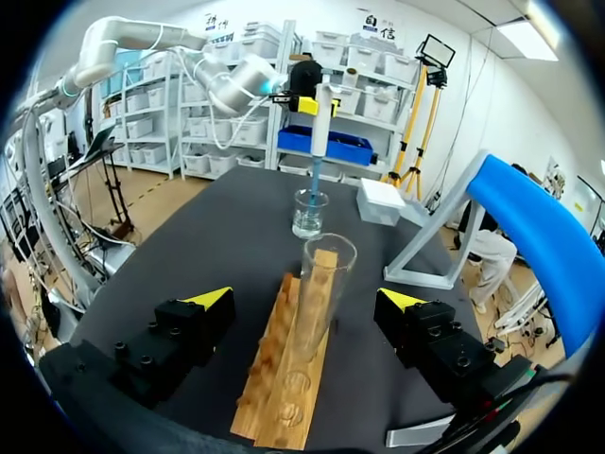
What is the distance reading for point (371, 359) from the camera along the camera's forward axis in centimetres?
20.8

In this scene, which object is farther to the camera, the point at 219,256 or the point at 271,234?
the point at 271,234

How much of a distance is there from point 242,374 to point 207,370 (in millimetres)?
44

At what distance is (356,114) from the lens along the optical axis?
149.0cm

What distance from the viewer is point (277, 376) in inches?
4.76

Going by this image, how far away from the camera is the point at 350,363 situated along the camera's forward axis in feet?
0.666

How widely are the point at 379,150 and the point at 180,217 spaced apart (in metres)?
2.194

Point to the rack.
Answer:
(284, 398)

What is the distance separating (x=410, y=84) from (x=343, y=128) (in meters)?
0.959

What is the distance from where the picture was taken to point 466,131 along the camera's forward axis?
1676mm

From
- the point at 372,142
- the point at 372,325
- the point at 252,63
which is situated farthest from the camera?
the point at 372,142

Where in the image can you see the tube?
[322,285]

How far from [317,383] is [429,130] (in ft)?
6.627

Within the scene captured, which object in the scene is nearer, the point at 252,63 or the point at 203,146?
the point at 252,63

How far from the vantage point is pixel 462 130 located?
1682 millimetres

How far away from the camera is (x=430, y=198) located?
2233 mm

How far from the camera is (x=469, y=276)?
1.416 m

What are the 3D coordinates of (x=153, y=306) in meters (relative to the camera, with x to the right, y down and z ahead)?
(-0.229, 0.129, 0.213)

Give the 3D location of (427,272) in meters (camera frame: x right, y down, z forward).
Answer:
(0.257, 0.110, 0.357)
